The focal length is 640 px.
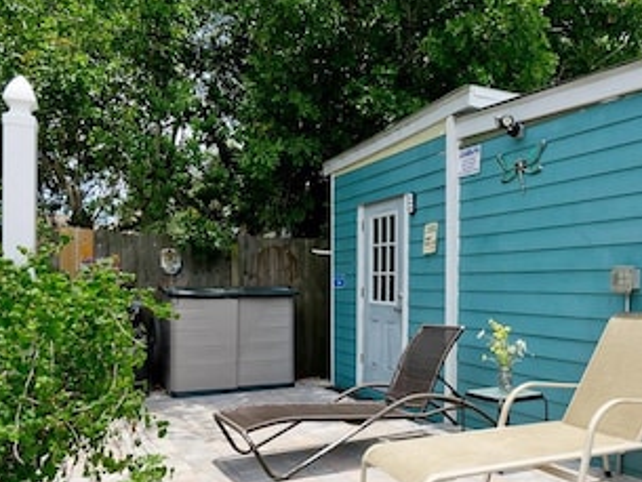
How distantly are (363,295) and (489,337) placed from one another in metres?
2.14

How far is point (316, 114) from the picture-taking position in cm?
821

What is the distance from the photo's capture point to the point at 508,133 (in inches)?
179

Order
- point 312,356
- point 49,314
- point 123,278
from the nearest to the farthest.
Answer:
1. point 49,314
2. point 123,278
3. point 312,356

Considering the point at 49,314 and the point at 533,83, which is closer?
the point at 49,314

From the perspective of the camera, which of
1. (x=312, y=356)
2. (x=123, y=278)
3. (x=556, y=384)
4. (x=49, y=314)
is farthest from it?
(x=312, y=356)

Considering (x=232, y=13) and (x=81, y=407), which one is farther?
(x=232, y=13)

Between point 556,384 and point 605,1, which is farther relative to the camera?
point 605,1

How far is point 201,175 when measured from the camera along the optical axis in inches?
355

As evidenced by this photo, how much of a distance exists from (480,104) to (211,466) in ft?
10.7

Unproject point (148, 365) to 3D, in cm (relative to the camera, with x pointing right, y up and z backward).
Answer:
(-183, -136, -725)

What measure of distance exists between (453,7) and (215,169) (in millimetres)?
3831

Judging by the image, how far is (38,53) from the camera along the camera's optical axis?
7952 mm

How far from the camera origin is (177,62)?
8911 millimetres

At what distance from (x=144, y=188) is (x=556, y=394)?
584 centimetres

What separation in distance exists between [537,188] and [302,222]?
4780 millimetres

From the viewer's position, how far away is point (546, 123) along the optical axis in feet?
13.8

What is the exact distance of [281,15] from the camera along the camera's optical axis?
797cm

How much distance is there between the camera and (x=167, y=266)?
7499mm

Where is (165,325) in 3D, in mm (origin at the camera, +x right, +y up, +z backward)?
(-1572, -880, -6898)

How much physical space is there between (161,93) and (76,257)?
8.05 feet

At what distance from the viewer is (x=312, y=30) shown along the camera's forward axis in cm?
808

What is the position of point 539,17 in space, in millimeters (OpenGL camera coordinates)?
(2658, 2694, -7544)
